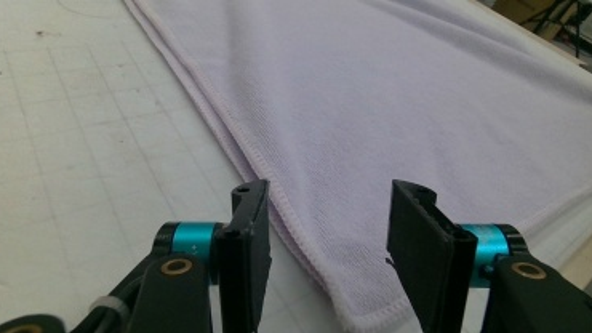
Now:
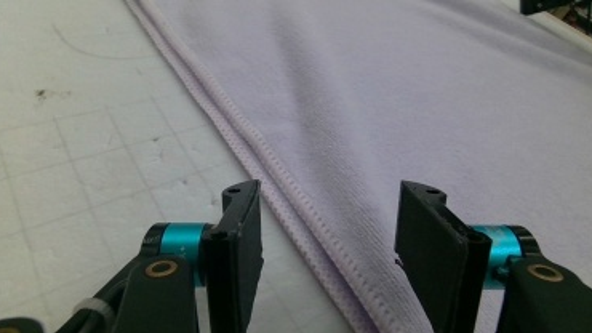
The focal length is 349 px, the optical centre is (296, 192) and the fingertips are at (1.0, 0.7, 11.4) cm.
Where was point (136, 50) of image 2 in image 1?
[115, 12]
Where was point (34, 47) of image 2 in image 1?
[36, 5]
